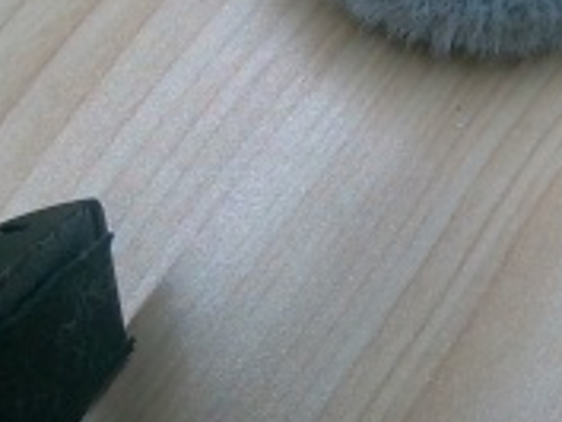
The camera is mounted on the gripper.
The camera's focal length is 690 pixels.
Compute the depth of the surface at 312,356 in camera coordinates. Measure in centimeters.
9.5

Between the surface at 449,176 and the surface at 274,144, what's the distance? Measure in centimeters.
2.8

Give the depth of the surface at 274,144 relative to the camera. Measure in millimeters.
110

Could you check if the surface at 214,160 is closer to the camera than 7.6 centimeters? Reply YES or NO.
NO

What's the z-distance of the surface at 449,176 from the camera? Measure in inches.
4.0

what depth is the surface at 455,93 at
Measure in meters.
0.109

